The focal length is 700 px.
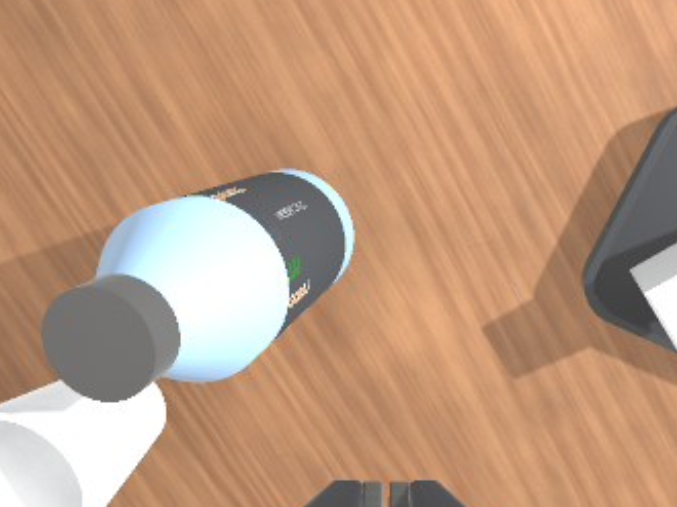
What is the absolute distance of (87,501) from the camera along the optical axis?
0.276m

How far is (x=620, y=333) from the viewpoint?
28.9cm

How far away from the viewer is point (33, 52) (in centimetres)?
33.1

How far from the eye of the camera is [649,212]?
0.899ft

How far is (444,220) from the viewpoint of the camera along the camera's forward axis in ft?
0.982

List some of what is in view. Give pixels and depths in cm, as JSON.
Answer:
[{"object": "cup", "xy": [31, 477], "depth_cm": 32.5}, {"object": "bottle", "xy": [200, 284], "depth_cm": 19.4}]

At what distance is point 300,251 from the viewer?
9.48 inches

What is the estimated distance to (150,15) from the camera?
1.030 ft

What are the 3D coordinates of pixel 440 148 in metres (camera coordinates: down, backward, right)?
(-0.043, -0.294, 0.043)

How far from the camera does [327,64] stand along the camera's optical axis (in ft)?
0.980
